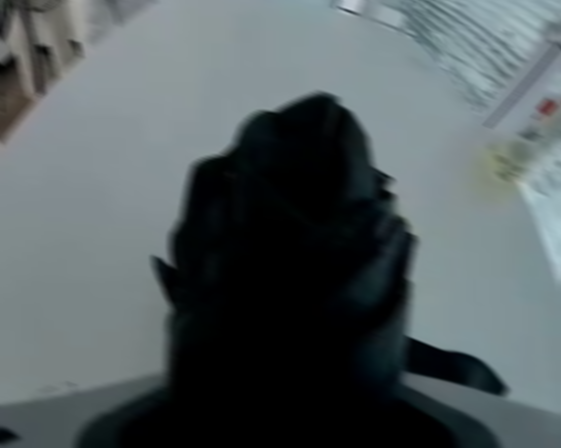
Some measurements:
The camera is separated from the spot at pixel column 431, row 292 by 22 centimeters.
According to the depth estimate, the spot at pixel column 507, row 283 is 26 centimeters from the camera.
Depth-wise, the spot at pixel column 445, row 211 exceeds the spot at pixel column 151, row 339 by 14 centimeters.
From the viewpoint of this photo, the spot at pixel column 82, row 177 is 20 centimeters away.
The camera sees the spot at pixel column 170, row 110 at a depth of 26 centimeters.
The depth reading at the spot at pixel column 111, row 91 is 26 centimeters.
